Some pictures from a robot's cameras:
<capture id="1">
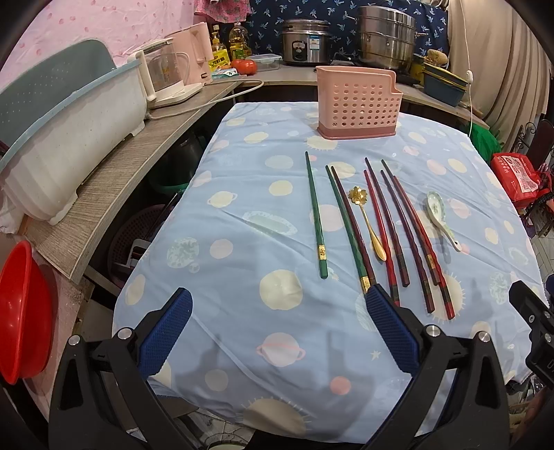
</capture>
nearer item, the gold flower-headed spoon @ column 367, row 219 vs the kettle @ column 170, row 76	gold flower-headed spoon
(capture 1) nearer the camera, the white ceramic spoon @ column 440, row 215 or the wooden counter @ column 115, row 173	white ceramic spoon
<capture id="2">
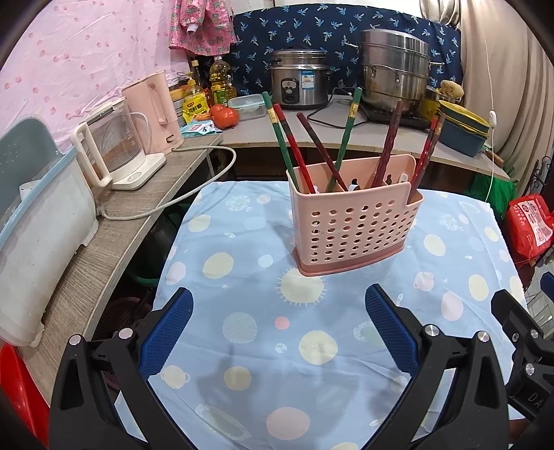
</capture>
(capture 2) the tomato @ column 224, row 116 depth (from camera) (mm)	657
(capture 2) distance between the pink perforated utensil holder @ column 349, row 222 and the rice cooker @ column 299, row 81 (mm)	692
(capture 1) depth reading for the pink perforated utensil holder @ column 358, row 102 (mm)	341
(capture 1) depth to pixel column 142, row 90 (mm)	351
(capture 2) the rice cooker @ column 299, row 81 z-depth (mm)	674
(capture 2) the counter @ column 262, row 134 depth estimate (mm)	622
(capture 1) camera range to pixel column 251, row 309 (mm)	207
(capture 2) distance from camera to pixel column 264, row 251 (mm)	347
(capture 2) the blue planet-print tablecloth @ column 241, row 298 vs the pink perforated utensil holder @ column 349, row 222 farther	blue planet-print tablecloth
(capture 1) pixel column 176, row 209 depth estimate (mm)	319
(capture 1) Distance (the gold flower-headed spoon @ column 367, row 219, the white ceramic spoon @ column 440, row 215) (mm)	126
